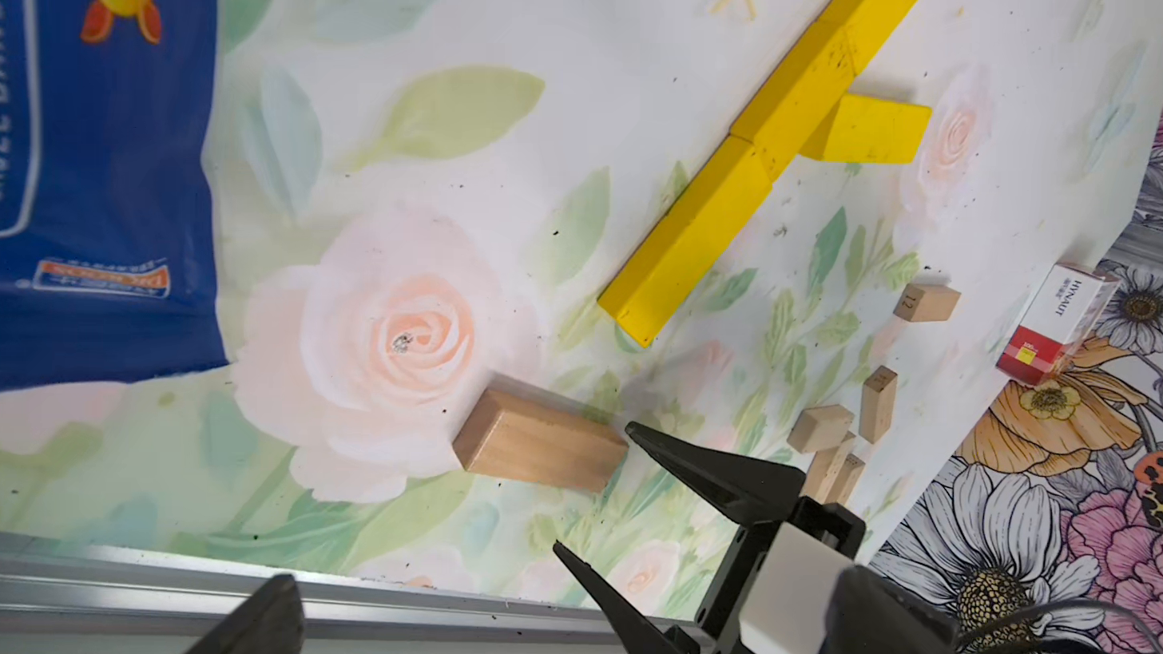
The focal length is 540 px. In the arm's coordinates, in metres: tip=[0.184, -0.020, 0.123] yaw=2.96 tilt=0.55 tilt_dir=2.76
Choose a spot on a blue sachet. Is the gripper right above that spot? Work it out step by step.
Blue sachet: at (29, 112)
Where the gripper would land: (392, 291)
Error right in the image ≈ -0.058 m
Error up in the image ≈ 0.070 m
Image right, in the arm's axes = (cos(yaw), sin(yaw)) = (cos(2.96), sin(2.96)) = (-0.984, 0.181)
Image up, in the arm's axes = (-sin(yaw), cos(yaw)) = (-0.181, -0.984)
Move = error right · image right + error up · image up = -0.058 · (-0.984, 0.181) + 0.070 · (-0.181, -0.984) = (0.044, -0.079) m
New position = tip + move = (0.184, -0.020) + (0.044, -0.079) = (0.228, -0.099) m
Distance to move = √(0.044² + (-0.079)²) = 0.090 m
Lined up (within 0.02 m)? 0.090 ≥ 0.02, so no
